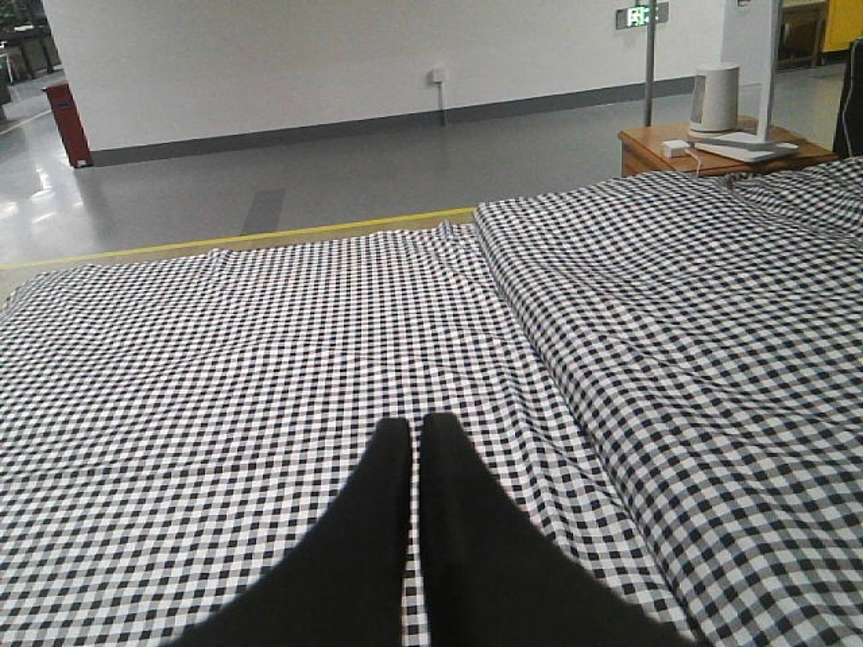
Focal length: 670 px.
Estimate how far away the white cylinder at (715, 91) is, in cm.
173.4
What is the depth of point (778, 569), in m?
0.513
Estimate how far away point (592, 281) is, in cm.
102.4
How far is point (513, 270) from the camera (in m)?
1.129
